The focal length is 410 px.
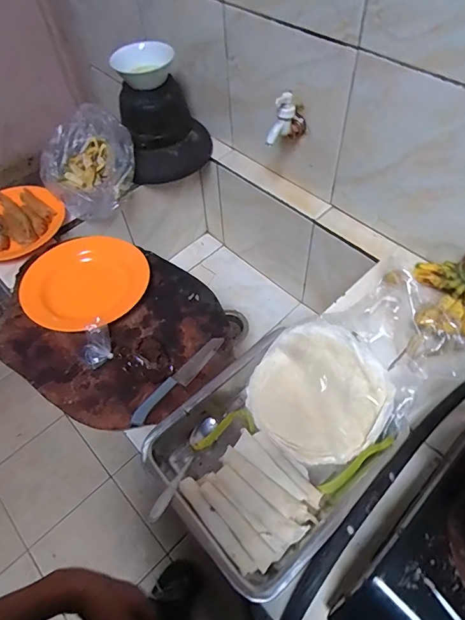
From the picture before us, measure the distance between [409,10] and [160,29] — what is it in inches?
21.69

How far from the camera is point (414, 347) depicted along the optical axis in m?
0.641

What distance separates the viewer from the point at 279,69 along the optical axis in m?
0.733

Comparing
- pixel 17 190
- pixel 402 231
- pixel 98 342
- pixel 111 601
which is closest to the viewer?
pixel 111 601

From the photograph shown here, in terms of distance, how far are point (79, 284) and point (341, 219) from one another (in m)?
0.524

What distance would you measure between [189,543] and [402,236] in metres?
1.016

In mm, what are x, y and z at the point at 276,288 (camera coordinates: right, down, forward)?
(116, -59, 1088)

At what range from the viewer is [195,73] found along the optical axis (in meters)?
0.883

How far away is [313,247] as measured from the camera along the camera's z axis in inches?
35.06

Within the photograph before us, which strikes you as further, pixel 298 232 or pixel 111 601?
pixel 298 232

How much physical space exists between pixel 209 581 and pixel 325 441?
0.768 metres

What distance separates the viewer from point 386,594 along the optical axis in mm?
387

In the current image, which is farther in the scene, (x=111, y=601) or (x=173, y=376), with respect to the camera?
(x=173, y=376)

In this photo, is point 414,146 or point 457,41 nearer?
point 457,41

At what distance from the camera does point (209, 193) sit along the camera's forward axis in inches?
42.10

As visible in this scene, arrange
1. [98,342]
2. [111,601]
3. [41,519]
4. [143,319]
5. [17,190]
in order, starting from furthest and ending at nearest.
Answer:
[41,519], [17,190], [143,319], [98,342], [111,601]

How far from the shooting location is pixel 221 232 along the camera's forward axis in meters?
1.167

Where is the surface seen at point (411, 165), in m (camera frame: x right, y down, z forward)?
(0.295, -0.238, 0.673)

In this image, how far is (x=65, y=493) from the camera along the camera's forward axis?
1.302 m

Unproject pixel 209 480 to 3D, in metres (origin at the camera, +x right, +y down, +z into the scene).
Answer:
(-0.029, 0.215, 0.514)

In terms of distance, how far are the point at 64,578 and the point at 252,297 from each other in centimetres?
78.4

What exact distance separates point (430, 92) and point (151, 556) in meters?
1.294

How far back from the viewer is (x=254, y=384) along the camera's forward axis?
2.030ft
